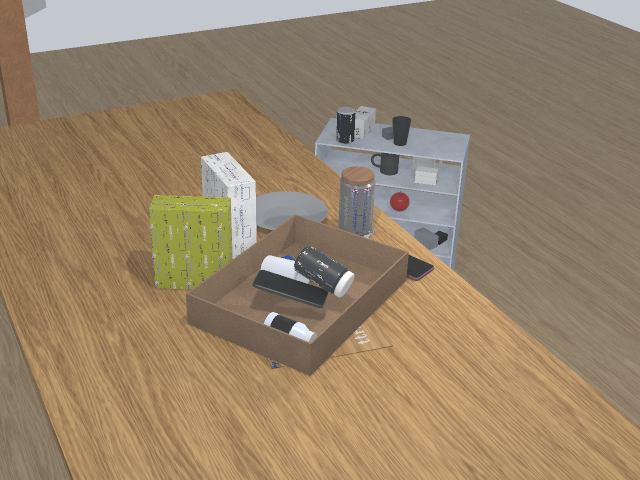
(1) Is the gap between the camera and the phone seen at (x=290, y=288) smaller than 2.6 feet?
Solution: No
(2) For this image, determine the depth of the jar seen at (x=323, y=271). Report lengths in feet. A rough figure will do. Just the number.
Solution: 6
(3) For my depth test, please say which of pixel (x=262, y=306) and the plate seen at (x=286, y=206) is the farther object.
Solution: plate seen at (x=286, y=206)
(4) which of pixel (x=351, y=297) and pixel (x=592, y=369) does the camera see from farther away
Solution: pixel (x=592, y=369)
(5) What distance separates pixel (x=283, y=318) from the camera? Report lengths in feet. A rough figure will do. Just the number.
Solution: 6
